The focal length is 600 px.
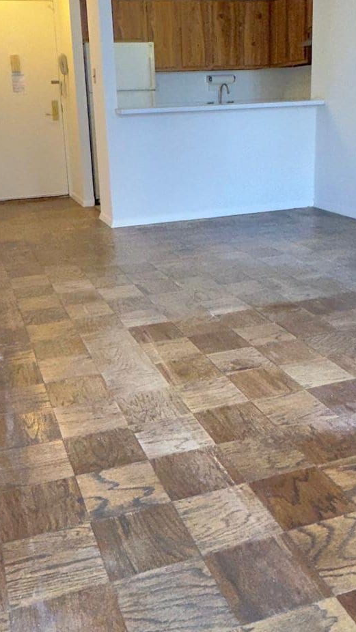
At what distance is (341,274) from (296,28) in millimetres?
3589

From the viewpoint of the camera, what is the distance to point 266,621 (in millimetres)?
1280

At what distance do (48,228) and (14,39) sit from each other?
2441mm

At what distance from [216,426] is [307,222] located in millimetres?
3320

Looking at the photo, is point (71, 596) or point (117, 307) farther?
point (117, 307)

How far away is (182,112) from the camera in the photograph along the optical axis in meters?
4.93

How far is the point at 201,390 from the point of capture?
2259mm

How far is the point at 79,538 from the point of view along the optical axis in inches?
60.5

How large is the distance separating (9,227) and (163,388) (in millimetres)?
3483

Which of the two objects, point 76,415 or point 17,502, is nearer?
point 17,502

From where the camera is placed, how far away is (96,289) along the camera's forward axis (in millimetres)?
3459

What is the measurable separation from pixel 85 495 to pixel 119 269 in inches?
90.4

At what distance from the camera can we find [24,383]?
235 centimetres

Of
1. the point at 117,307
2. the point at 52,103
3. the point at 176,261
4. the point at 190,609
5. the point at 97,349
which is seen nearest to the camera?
the point at 190,609

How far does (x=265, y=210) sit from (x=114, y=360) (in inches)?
131

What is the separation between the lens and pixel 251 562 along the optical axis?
1.43 metres

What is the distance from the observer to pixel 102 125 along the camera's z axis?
4871 millimetres

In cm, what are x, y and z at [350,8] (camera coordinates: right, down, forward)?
(137, -245, 462)

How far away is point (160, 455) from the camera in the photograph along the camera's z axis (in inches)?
73.5

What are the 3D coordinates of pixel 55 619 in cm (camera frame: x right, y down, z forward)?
(-25, 63, 131)

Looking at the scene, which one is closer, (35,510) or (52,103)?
(35,510)

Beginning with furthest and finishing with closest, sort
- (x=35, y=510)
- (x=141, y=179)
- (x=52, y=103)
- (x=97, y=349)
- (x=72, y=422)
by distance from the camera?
(x=52, y=103)
(x=141, y=179)
(x=97, y=349)
(x=72, y=422)
(x=35, y=510)

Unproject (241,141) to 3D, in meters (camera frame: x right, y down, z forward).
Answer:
(0.56, -1.54, 5.20)
